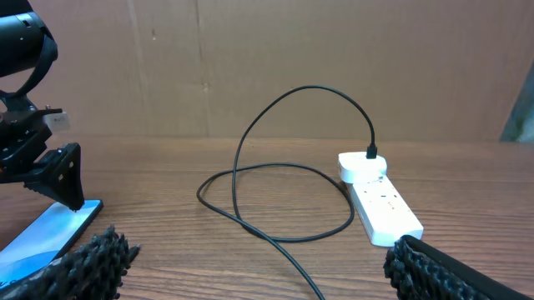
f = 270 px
| fingertips to the charger at x=390, y=221 along approach axis | 20.1 centimetres |
| the phone at x=45, y=241 forward distance from tips along the gripper's axis | 18.6 centimetres |
| the phone at x=45, y=241 L/R of the jaws | left |
| sideways move to the charger at x=390, y=221 | right 15.7 centimetres |
